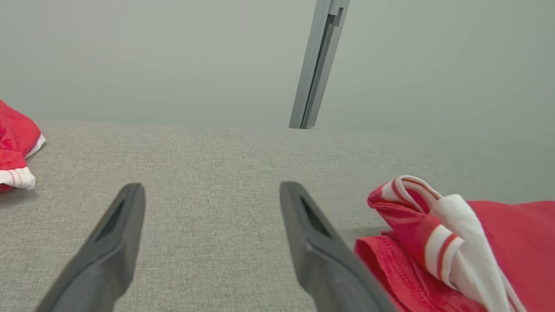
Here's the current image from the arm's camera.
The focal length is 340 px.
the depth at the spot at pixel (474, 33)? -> roughly 32.8 in
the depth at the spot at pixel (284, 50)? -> roughly 29.1 in
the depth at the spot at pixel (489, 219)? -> roughly 10.6 in
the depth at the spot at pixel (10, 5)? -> roughly 21.9 in
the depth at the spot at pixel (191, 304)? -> roughly 7.9 in
